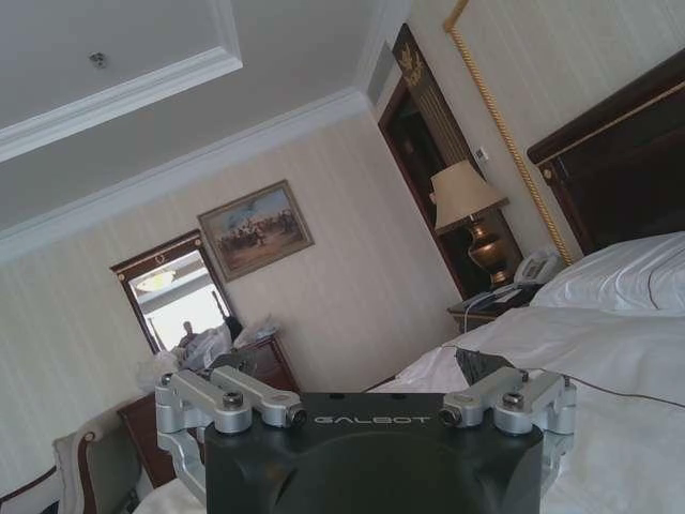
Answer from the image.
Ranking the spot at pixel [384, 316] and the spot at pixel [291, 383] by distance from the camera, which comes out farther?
the spot at pixel [384, 316]
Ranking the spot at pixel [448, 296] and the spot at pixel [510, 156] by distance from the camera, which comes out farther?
the spot at pixel [448, 296]
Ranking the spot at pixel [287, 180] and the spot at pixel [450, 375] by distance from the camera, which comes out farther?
the spot at pixel [287, 180]
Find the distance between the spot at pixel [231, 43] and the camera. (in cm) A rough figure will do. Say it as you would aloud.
two hundred forty-six centimetres
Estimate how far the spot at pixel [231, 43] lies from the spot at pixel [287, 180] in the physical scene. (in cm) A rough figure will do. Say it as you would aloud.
one hundred thirty-one centimetres
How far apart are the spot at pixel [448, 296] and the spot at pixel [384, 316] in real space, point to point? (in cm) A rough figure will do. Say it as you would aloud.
sixty centimetres
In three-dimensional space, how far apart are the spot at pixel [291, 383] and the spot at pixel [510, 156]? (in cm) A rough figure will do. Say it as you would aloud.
two hundred four centimetres
